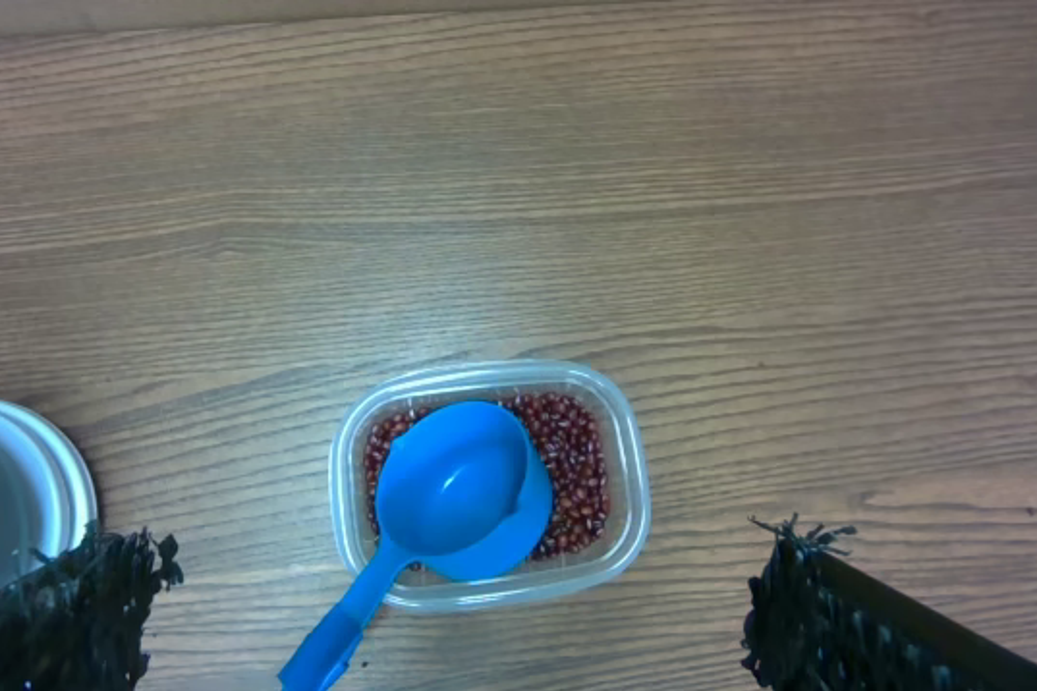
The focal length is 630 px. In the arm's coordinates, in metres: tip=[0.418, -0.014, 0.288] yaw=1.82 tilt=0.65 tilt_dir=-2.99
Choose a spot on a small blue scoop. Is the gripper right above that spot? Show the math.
Small blue scoop: at (464, 491)
Where the gripper would land: (430, 512)
Gap right in the picture: about 0.015 m
Gap up in the picture: about 0.010 m
Picture right, in the arm's axes = (cos(yaw), sin(yaw)) = (cos(1.82), sin(1.82)) = (-0.247, 0.969)
Picture up, in the arm's axes = (-sin(yaw), cos(yaw)) = (-0.969, -0.247)
Move = gap right * picture right + gap up * picture up = 0.015 * (-0.247, 0.969) + 0.010 * (-0.969, -0.247) = (-0.013, 0.012) m
New position = tip + move = (0.418, -0.014) + (-0.013, 0.012) = (0.405, -0.002) m
Length of the move = sqrt((-0.013)^2 + 0.012^2) = 0.018 m
Lined up (within 0.02 m)? 0.018 < 0.02, so yes
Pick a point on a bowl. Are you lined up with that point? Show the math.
Bowl: at (439, 386)
Where the gripper would land: (430, 512)
Gap right in the picture: about 0.004 m
Gap up in the picture: about 0.062 m
Picture right, in the arm's axes = (cos(yaw), sin(yaw)) = (cos(1.82), sin(1.82)) = (-0.247, 0.969)
Picture up, in the arm's axes = (-sin(yaw), cos(yaw)) = (-0.969, -0.247)
Move = gap right * picture right + gap up * picture up = 0.004 * (-0.247, 0.969) + 0.062 * (-0.969, -0.247) = (-0.061, -0.011) m
New position = tip + move = (0.418, -0.014) + (-0.061, -0.011) = (0.357, -0.025) m
Length of the move = sqrt((-0.061)^2 + (-0.011)^2) = 0.062 m
Lined up (within 0.02 m)? 0.062 >= 0.02, so no
